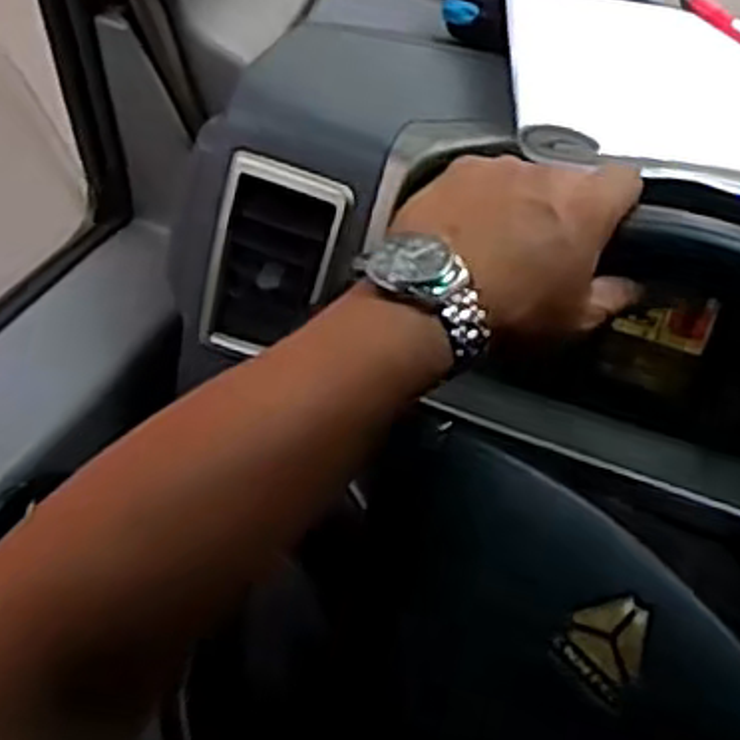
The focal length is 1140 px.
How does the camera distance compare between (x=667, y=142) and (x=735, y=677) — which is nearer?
(x=735, y=677)

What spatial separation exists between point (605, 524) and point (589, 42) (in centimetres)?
36.1

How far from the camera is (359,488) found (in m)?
0.545

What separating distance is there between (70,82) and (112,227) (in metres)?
0.126

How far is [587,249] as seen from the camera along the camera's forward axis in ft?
1.726

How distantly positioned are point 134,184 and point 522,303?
44.9 cm

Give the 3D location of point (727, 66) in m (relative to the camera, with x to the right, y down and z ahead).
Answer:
(0.238, -0.202, 0.750)

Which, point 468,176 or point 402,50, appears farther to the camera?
point 402,50

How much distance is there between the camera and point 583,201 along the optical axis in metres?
0.525

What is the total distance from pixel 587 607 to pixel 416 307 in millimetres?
159

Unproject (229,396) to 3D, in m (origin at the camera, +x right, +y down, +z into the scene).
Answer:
(-0.055, 0.010, 0.446)

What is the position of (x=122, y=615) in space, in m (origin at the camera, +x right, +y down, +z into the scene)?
(-0.086, 0.085, 0.398)

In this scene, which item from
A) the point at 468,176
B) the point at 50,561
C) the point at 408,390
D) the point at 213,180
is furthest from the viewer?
the point at 213,180

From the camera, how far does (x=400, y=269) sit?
50.0 centimetres

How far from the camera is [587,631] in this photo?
513mm

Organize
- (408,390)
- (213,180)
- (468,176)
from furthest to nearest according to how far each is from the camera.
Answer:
1. (213,180)
2. (468,176)
3. (408,390)

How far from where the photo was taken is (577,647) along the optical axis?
0.513m

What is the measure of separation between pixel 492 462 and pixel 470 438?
0.052ft

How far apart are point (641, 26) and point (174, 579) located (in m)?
0.528

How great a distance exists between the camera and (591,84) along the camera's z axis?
0.726 metres

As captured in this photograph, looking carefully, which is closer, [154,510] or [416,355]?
[154,510]

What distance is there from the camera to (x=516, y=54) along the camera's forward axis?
28.48 inches

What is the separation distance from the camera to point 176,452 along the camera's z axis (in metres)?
0.417
